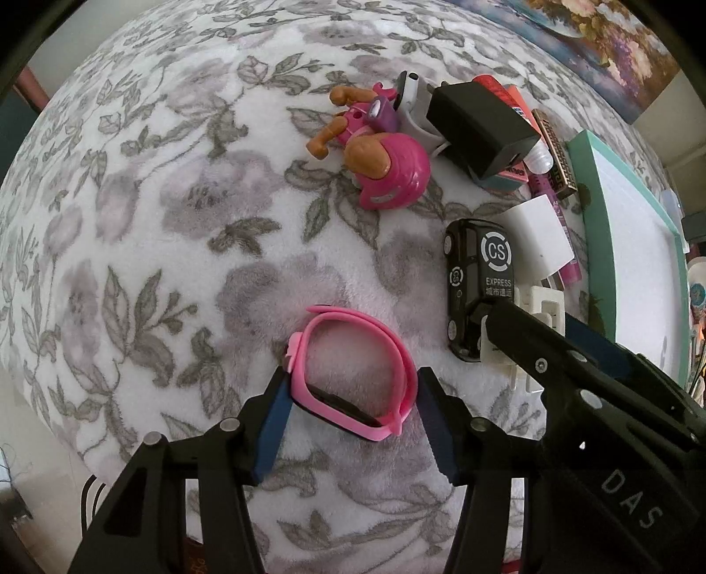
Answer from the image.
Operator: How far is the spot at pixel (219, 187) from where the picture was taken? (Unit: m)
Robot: About 0.130 m.
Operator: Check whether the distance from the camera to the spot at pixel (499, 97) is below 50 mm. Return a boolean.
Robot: False
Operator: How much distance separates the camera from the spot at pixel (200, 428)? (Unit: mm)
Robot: About 115 mm.
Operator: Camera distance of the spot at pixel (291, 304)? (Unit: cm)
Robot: About 12.7 cm.
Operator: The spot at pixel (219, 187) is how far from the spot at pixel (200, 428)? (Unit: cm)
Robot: About 13.2 cm.
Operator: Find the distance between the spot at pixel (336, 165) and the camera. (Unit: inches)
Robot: About 5.4 in.
